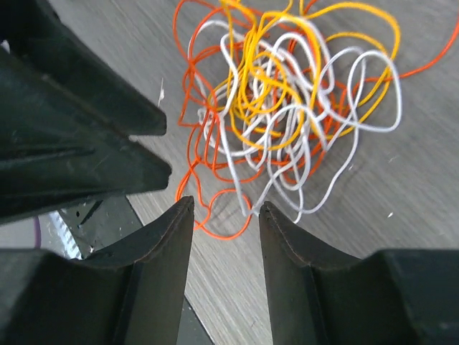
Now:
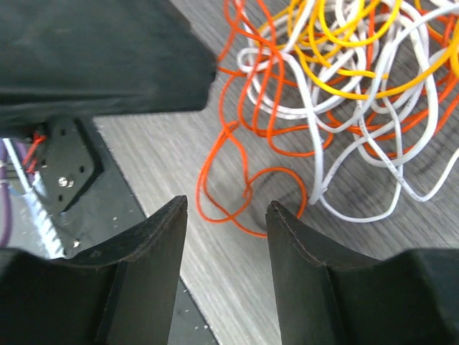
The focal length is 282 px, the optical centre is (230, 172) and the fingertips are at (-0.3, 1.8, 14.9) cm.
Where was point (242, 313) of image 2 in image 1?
[221, 307]
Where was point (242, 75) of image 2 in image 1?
[199, 127]
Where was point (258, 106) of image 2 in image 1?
[207, 149]
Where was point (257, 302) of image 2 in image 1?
[230, 297]
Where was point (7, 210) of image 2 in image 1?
[36, 224]
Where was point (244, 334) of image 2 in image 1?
[226, 327]
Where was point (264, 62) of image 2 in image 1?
[209, 120]
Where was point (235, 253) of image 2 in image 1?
[207, 252]
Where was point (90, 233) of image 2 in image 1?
[101, 241]
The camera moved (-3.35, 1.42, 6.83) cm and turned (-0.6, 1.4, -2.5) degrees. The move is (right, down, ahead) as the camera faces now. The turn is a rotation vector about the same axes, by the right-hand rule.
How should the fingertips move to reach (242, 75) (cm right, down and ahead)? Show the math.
Match in image 1: (199, 127)
Lens distortion: small
With the camera's turn undone = (199, 127) rotated by (0.6, -1.4, 2.5) degrees = (194, 122)
Disparity in x = 194 - 242 = -48 px
Pixels from centre = 194 - 230 = -36 px
Depth = (focal length × move right - pixels from centre × move ahead) / disparity = (282 × (-3.35) - (-36) × 6.83) / (-48) = (-944.7 - (-245.88)) / (-48) = -698.82 / (-48) = 14.6 cm
Right of the camera = (x - centre x) × depth / focal length = (242 - 230) × 14.6 / 282 = 0.6 cm
Down from the camera = (y - centre y) × depth / focal length = (75 - 172) × 14.6 / 282 = -5.0 cm
Offset = (right, down, depth) - fingertips = (0.6, -5.0, 14.6) - (-0.3, 1.8, 14.9) = (0.9, -6.8, -0.3) cm
Between the fingers? no
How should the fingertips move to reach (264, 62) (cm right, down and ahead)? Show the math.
Match in image 1: (209, 120)
Lens distortion: small
With the camera's turn undone = (209, 120) rotated by (0.6, -1.4, 2.5) degrees = (204, 116)
Disparity in x = 204 - 264 = -60 px
Pixels from centre = 204 - 230 = -26 px
Depth = (focal length × move right - pixels from centre × move ahead) / disparity = (282 × (-3.35) - (-26) × 6.83) / (-60) = (-944.7 - (-177.58)) / (-60) = -767.12 / (-60) = 12.8 cm
Right of the camera = (x - centre x) × depth / focal length = (264 - 230) × 12.8 / 282 = 1.5 cm
Down from the camera = (y - centre y) × depth / focal length = (62 - 172) × 12.8 / 282 = -5.0 cm
Offset = (right, down, depth) - fingertips = (1.5, -5.0, 12.8) - (-0.3, 1.8, 14.9) = (1.8, -6.8, -2.1) cm
Between the fingers? no
